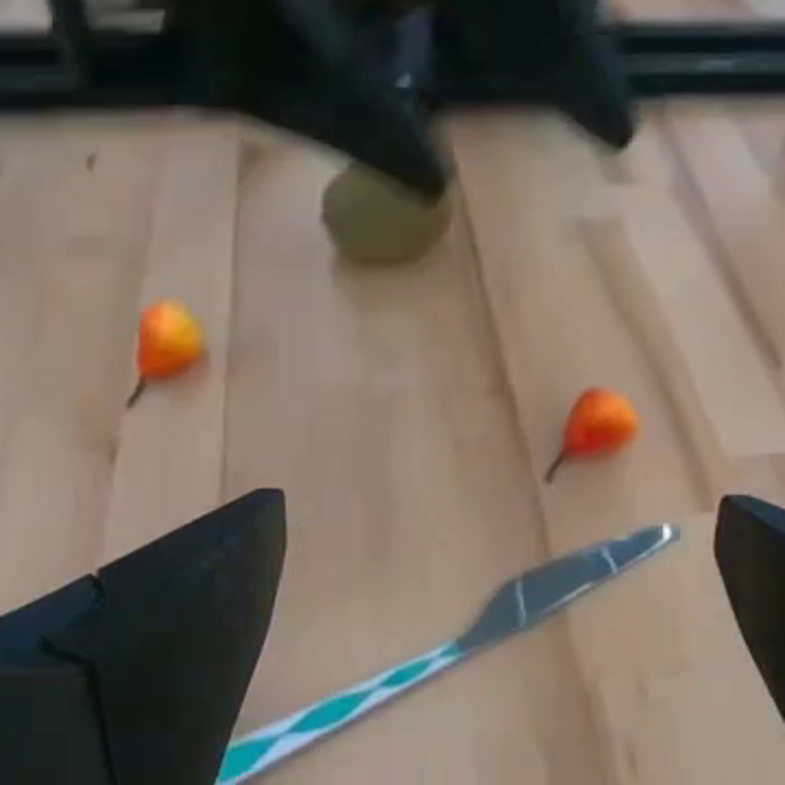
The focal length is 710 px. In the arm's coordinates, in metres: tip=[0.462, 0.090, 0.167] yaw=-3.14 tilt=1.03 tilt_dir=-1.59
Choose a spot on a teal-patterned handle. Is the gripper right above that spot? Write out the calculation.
Teal-patterned handle: pixel (258, 751)
Going straight down, the gripper lands at: (459, 761)
Offset right in the picture ~ -0.069 m
Offset up in the picture ~ 0.000 m
Picture right, in the arm's axes = (cos(yaw), sin(yaw)) = (cos(-3.14), sin(-3.14)) = (-1.000, -0.002)
Picture up, in the arm's axes = (-sin(yaw), cos(yaw)) = (0.002, -1.000)
Move = offset right * picture right + offset up * picture up = -0.069 * (-1.000, -0.002) + 0.000 * (0.002, -1.000) = (0.069, 0.000) m
Target = tip + move = (0.462, 0.090) + (0.069, 0.000) = (0.531, 0.090) m
Distance to move = sqrt(0.069**2 + 0.000**2) = 0.069 m
Lined up (within 0.02 m)? 0.069 >= 0.02, so no
